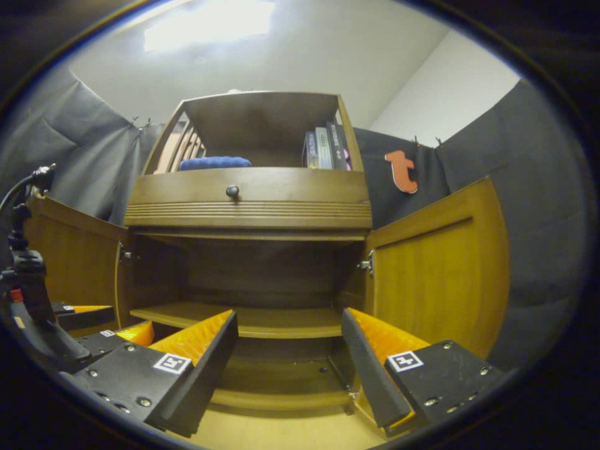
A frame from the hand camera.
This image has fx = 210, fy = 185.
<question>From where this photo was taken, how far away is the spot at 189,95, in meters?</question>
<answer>1.505</answer>
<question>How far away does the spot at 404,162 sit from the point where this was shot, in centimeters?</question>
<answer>98.5</answer>
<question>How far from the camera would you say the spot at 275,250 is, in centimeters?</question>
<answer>74.2</answer>
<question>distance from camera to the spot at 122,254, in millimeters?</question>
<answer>311</answer>
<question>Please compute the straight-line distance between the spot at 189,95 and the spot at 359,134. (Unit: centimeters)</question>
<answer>191.4</answer>
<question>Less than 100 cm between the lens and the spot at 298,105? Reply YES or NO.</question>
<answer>YES</answer>
